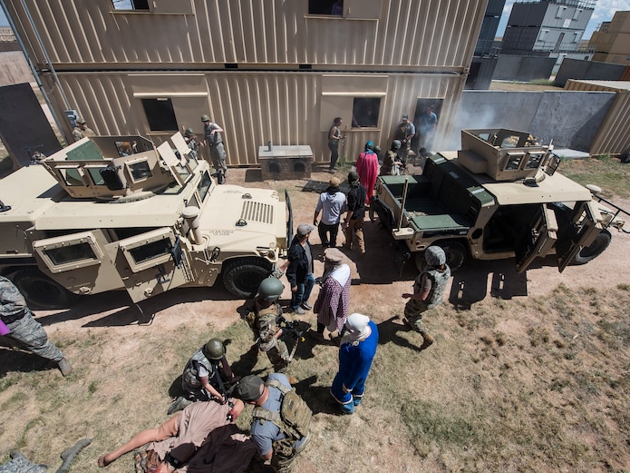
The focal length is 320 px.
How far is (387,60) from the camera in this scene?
32.5 ft

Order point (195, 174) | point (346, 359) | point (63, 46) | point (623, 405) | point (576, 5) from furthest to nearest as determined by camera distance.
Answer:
point (576, 5) > point (63, 46) > point (195, 174) > point (623, 405) > point (346, 359)

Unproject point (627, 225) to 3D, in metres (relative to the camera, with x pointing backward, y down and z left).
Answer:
(-8.60, -0.29, -8.52)

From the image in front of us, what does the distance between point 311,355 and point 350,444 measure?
139 centimetres

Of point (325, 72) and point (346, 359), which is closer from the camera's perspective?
point (346, 359)

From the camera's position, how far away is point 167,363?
196 inches

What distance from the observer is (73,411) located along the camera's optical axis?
14.4ft

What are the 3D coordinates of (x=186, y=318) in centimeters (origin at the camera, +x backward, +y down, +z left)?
(-573, 146, 229)

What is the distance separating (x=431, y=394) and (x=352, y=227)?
361cm

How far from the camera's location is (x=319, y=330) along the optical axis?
5.19 meters

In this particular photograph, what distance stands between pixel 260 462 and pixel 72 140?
10.3 meters

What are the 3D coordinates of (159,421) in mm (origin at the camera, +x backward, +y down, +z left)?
(-4253, 2446, 2047)

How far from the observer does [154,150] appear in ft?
18.3

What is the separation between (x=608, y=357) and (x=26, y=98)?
17.6 metres

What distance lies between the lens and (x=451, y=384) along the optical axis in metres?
4.76

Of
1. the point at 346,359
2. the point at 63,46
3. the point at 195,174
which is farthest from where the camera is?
the point at 63,46

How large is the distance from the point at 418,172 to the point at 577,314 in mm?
6769

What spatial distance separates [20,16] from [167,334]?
9.03m

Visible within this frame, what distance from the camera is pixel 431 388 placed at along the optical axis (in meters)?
4.71

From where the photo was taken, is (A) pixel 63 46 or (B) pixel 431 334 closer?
(B) pixel 431 334

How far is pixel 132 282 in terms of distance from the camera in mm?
5176

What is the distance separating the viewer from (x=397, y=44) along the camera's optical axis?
970cm

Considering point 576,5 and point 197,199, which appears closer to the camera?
point 197,199
